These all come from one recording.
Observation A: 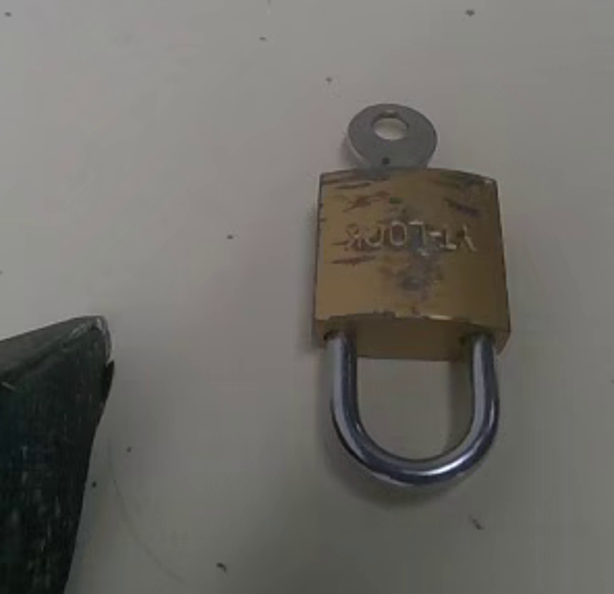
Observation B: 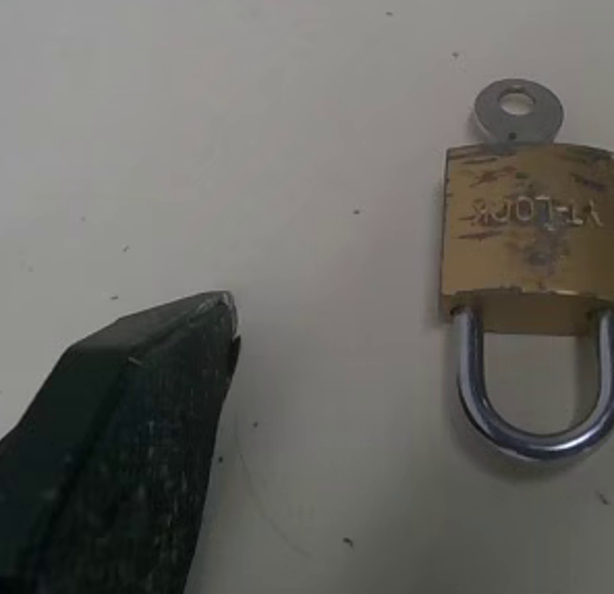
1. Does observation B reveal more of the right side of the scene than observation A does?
no
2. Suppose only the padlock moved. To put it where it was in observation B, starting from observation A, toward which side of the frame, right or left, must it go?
right
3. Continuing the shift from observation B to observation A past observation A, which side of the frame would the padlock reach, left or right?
left
